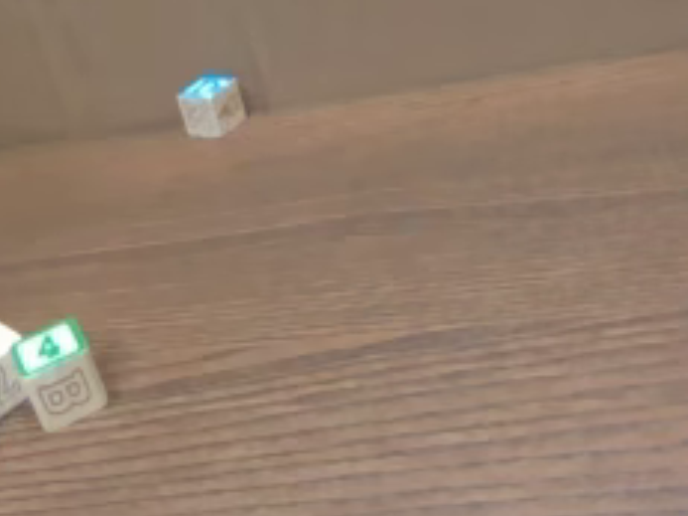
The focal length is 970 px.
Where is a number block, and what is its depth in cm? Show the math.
Pixel: (55, 365)
Opposite edges: (41, 331), (80, 418)
Apparent size = √((80 - 41)² + (418 - 331)²) = 95 px
True size ≈ 4.0 cm
Distance from the camera = focal length × true size / apparent size = 970 × 4.0 / 95 = 40.8 cm
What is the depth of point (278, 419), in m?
0.377
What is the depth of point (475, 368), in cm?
37.7
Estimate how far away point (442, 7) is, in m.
0.603
